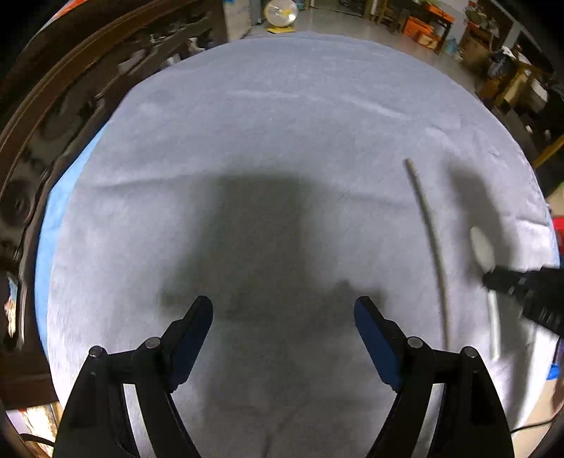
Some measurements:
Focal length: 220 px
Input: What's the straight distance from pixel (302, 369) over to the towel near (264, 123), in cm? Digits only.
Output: 18.0
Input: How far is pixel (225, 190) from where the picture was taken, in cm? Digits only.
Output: 14.0
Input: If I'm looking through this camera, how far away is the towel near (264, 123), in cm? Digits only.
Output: 16.0
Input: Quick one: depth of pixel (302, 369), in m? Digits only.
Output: 0.109
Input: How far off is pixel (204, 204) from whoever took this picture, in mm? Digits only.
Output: 137
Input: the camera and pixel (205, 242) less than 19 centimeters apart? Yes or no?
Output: yes
